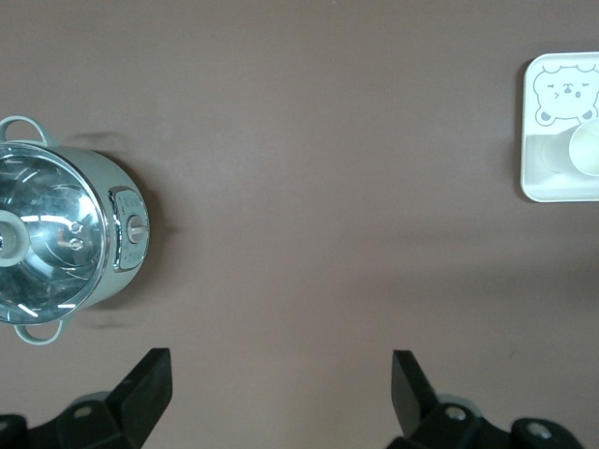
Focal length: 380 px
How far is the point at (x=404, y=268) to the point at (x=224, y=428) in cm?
41.5 cm

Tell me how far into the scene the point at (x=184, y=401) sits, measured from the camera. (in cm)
64.4 cm

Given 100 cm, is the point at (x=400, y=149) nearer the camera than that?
yes

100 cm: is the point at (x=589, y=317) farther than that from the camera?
no

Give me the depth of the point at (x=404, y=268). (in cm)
60.3 cm

